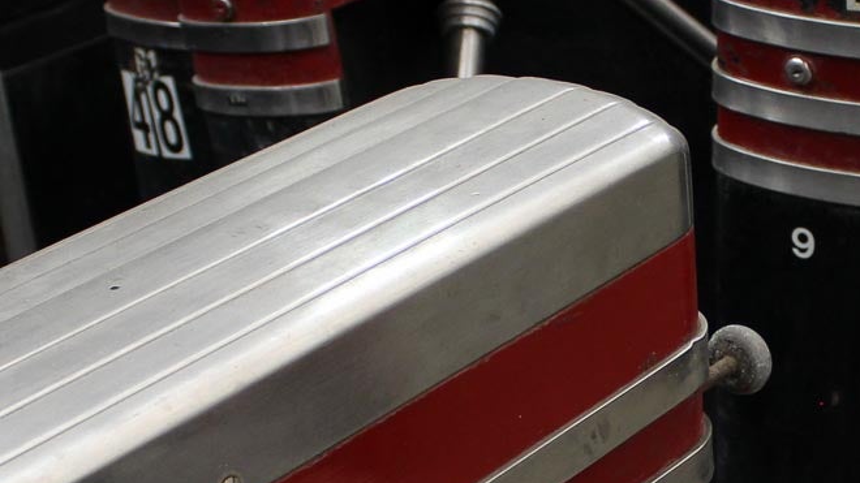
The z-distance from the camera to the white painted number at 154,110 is 2.7 m.
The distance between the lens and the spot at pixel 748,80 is 2.3 m.
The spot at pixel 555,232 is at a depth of 1.8 m.
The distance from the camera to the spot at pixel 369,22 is 2.6 m.
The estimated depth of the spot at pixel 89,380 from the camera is 1.6 m.
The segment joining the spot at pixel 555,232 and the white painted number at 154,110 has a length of 1.1 m.
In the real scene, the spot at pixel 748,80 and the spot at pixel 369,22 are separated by 0.5 m, point to point.
